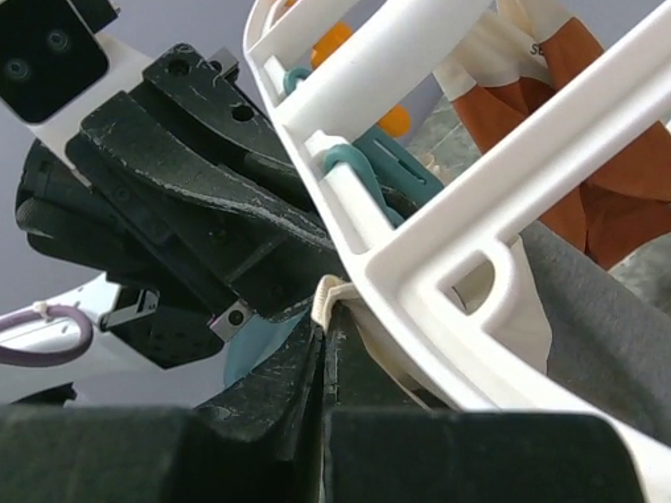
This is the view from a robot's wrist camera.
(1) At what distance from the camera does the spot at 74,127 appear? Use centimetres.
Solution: 20.4 centimeters
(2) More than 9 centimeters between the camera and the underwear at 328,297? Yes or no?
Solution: yes
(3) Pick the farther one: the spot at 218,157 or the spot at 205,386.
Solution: the spot at 205,386
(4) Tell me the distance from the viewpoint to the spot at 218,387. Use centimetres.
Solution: 94.2 centimeters
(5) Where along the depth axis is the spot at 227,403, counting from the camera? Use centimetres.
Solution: 8.0 centimeters
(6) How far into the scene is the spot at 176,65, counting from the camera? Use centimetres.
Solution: 19.5 centimeters
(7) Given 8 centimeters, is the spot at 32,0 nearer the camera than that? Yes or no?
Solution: no
